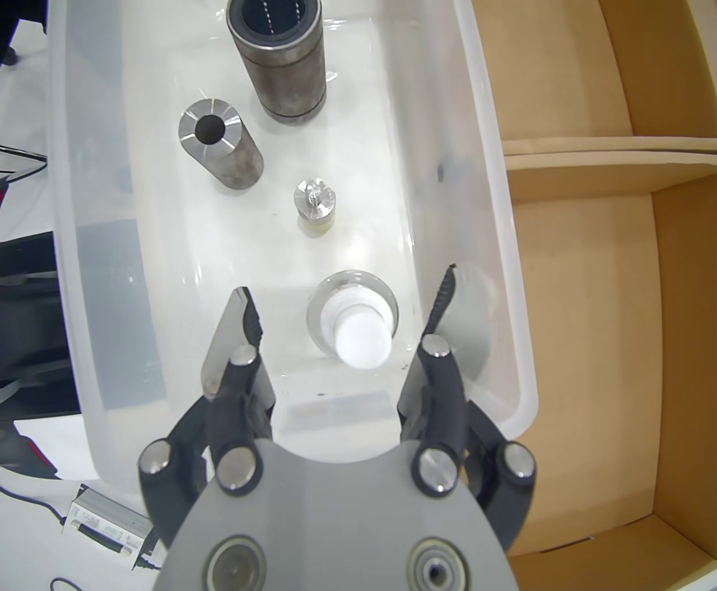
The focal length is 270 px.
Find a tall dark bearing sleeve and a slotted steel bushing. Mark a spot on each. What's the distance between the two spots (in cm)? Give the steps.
Tall dark bearing sleeve: pixel (278, 62), depth: about 14.3 cm
Slotted steel bushing: pixel (222, 142), depth: about 15.4 cm
Offset in the image plane: about 5.3 cm
Depth offset = 15.4 - 14.3 = 1.1 cm
Total distance = sqrt(offset in the image plane^2 + depth offset^2) = sqrt(5.3^2 + 1.1^2) = 5.4 cm
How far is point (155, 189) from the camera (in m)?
0.20
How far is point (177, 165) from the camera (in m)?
0.20
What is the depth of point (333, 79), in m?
0.20
